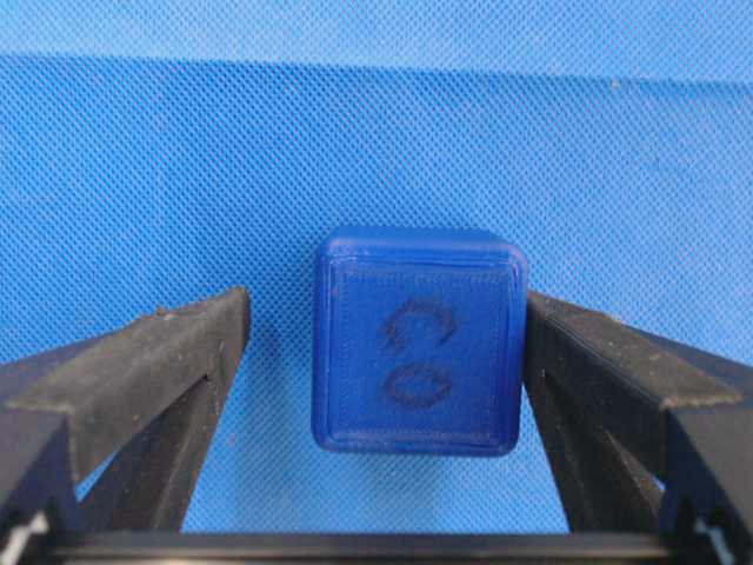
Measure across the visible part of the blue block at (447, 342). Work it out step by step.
Real size: about 4.0 cm
Opposite edges: (313, 337), (522, 345)
Size in pixels = sqrt((522 - 313)^2 + (345 - 337)^2) = 209 px
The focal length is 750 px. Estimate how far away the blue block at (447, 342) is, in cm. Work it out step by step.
Depth = focal length * real size / size in pixels = 750 * 4.0 / 209 = 14.4 cm
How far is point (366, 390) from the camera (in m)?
0.144
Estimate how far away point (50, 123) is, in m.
0.176
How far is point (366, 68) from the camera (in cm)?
17.4
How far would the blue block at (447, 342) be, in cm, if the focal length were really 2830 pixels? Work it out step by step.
Depth = focal length * real size / size in pixels = 2830 * 4.0 / 209 = 54.2 cm
